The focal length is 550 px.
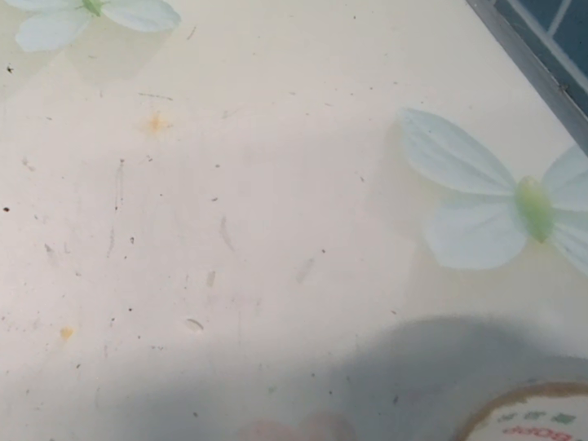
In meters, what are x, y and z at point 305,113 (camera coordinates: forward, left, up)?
(0.268, -0.003, 0.048)

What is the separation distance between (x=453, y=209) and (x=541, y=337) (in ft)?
0.18

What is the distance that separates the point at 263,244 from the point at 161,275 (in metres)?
0.04

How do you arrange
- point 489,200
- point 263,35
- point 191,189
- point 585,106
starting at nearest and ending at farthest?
point 191,189 < point 489,200 < point 263,35 < point 585,106

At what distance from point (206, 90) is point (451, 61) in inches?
5.11

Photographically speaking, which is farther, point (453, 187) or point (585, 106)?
point (585, 106)

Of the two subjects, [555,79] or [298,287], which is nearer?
[298,287]

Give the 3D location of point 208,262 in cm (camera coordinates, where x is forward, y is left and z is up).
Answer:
(21.0, 3.4, -1.5)

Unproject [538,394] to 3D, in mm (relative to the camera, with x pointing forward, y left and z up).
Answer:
(152, -57, -39)

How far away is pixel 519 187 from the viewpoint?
259 millimetres

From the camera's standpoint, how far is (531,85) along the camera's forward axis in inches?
11.95

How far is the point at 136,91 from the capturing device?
0.855 ft

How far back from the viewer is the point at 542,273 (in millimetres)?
233

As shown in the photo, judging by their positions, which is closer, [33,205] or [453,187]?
[33,205]

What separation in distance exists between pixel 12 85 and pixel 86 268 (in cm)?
11.4

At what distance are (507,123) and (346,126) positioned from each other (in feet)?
0.25

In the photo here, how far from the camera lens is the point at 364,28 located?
31.7 centimetres

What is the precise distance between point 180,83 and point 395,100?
10.5 centimetres

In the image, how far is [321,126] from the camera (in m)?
0.26

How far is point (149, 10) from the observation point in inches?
11.90

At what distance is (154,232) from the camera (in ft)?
0.70

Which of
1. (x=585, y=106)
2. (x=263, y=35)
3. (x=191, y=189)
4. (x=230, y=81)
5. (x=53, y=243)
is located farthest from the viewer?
(x=585, y=106)

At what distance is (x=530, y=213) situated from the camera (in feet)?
0.82
